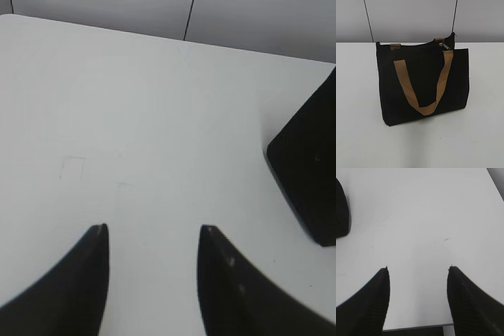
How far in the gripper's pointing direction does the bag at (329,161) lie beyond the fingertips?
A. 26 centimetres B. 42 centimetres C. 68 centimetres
A
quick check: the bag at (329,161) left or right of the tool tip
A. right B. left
A
